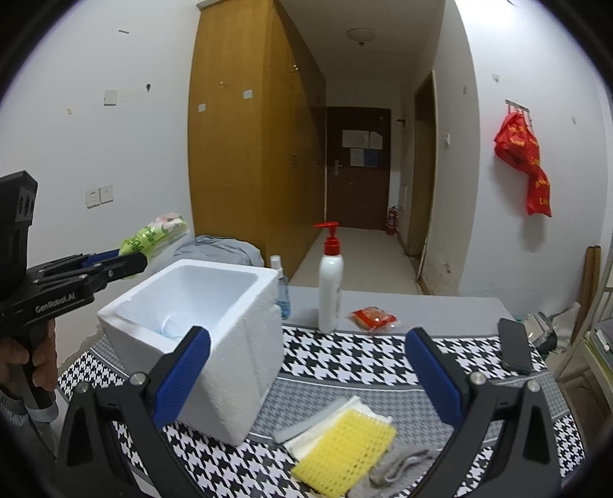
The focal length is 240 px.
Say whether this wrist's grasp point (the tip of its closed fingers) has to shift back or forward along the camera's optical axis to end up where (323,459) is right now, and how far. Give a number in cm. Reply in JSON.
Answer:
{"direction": "forward", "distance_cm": 5.3}

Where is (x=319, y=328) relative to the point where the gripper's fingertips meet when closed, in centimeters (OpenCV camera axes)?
(2.2, 9.0, 29.4)

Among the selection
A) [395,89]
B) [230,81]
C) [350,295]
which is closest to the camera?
[350,295]

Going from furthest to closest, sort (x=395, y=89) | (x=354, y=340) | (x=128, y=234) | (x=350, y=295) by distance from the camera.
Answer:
(x=395, y=89) → (x=128, y=234) → (x=350, y=295) → (x=354, y=340)

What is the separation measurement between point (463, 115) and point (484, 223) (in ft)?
2.317

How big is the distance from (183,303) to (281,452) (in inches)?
10.08

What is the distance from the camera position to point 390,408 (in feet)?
0.857

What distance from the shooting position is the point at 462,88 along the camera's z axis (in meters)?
0.934

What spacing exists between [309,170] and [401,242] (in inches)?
65.32

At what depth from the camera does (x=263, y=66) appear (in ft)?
3.516

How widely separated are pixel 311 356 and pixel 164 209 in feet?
4.567

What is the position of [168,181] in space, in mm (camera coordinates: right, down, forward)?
(-902, -521, 1277)

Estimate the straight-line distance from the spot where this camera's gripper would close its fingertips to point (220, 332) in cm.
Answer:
9.5

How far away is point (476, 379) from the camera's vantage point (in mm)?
60

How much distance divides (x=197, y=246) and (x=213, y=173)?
51.3 centimetres

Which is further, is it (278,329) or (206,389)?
(278,329)

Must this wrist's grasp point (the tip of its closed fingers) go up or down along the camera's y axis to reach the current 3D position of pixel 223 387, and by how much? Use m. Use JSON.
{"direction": "down", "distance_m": 0.074}

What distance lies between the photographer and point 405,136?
2.803 m

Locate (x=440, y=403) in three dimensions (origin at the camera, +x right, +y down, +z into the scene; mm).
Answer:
(51, 55, 67)

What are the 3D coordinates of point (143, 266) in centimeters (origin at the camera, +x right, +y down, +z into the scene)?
(-14.2, 0.4, 16.8)

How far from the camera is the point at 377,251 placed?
292.1cm

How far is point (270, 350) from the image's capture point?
0.938 ft

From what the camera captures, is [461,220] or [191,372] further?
[461,220]

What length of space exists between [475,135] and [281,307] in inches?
53.82

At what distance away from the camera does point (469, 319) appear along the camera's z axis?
0.424 meters

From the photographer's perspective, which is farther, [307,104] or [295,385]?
[307,104]

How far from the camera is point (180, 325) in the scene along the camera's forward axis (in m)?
0.319
